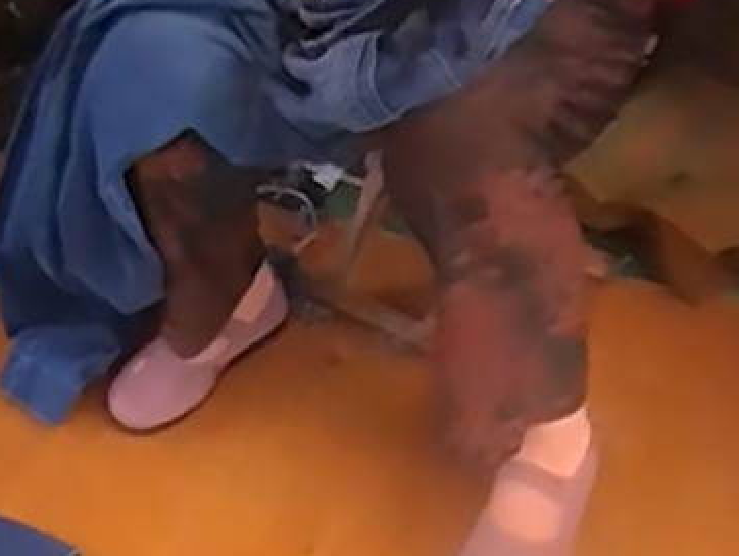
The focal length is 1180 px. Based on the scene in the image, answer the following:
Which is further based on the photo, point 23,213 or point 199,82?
point 23,213

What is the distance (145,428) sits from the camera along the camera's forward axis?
3.793ft

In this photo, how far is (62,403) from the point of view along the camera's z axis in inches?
45.25

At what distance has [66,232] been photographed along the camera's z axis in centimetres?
102.0

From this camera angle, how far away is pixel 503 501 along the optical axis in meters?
1.019

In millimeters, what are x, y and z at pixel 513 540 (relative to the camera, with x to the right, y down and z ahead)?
(124, 225, 1009)

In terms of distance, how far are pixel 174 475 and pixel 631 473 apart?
43.1 centimetres

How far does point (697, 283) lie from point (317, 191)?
46.8cm

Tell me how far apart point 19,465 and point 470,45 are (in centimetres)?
62.9

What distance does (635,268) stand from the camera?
4.382 ft

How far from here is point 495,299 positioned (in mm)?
852

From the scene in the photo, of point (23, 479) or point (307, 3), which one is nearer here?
point (307, 3)

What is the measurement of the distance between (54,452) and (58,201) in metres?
0.277

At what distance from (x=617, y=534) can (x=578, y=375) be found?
171 millimetres

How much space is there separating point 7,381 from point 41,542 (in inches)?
7.87

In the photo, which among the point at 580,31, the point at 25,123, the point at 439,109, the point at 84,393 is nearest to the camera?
the point at 439,109

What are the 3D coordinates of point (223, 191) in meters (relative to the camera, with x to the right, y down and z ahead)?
(-0.121, -0.072, 0.976)

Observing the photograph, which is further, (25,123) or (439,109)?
(25,123)

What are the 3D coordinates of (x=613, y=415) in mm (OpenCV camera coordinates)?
(240, 136, 1163)

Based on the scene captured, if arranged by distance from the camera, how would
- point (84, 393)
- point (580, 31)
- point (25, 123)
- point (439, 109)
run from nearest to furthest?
point (439, 109)
point (580, 31)
point (25, 123)
point (84, 393)

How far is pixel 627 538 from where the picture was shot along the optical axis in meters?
1.046

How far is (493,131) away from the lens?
2.625 ft

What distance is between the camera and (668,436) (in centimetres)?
114.4
